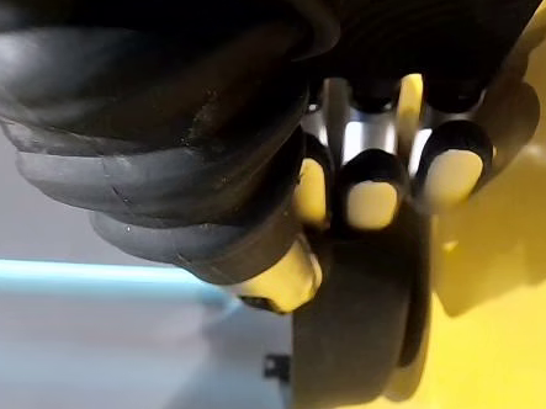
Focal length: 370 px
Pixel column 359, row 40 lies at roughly 83 millimeters from the camera.
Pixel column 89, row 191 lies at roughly 66 millimeters from the camera.
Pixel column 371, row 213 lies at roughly 118 millimeters from the camera.
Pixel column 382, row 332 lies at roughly 165 millimeters from the camera.
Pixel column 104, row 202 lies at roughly 67 millimeters from the camera.
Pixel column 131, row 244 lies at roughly 75 millimeters from the camera.
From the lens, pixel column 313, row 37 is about 68 millimeters away.
